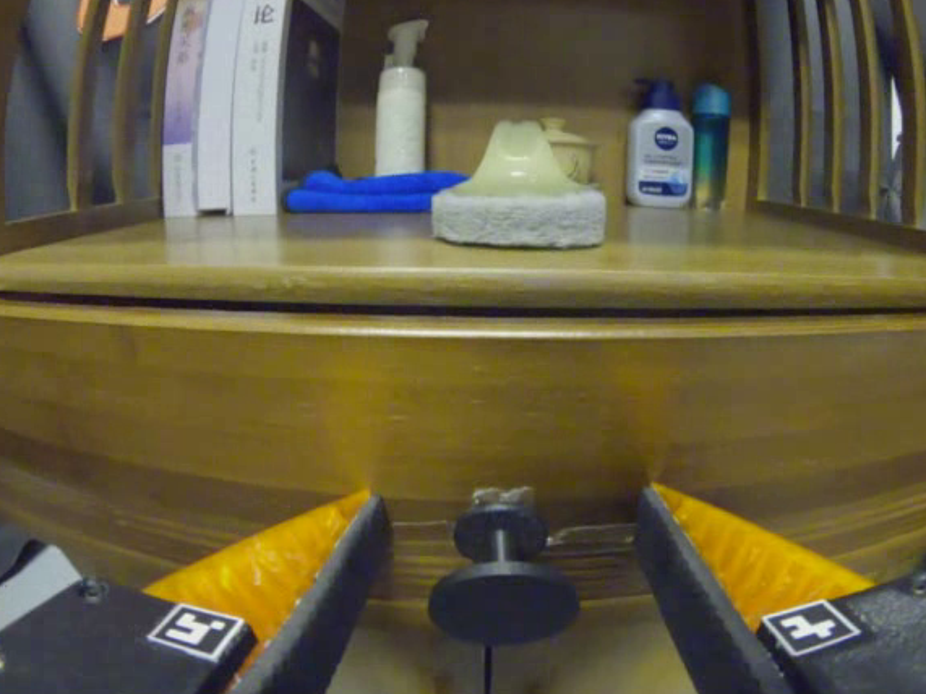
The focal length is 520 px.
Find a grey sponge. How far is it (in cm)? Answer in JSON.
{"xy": [479, 219], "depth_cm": 19.2}
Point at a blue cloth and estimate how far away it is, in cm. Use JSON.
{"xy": [401, 192], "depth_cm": 34.8}
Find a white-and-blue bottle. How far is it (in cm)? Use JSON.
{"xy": [660, 130], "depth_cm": 44.2}
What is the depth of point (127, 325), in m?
0.125
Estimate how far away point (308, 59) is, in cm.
36.3
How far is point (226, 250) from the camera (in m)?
0.180
